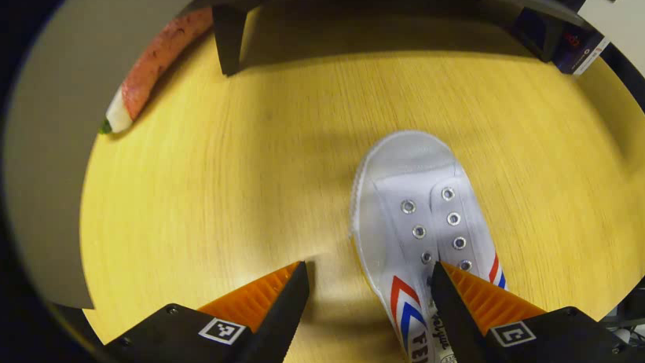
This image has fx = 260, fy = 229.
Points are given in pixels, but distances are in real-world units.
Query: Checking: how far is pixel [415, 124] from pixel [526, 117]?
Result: About 12.4 cm
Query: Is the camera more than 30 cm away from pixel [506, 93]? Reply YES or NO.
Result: NO
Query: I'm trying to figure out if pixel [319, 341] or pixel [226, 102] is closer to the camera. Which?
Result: Pixel [319, 341]
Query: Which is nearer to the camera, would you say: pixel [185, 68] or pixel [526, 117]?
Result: Pixel [526, 117]
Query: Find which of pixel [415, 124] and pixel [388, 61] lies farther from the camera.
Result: Pixel [388, 61]
